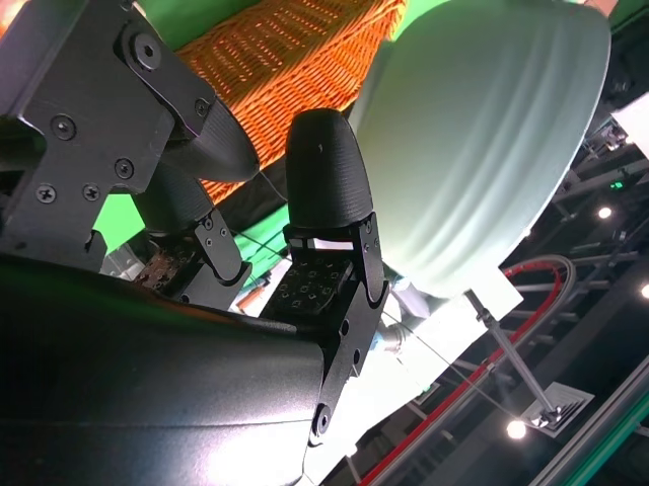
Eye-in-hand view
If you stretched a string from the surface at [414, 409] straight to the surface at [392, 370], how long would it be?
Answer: 2.58 m.
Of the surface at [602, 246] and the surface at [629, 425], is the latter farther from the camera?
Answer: No.
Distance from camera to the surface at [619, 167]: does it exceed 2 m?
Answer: Yes.
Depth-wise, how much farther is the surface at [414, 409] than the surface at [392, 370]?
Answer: 2.23 m.
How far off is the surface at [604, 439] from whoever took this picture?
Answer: 2.47 m.
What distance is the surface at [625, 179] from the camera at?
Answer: 4.33 m.
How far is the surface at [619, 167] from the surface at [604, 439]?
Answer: 3.20 m.
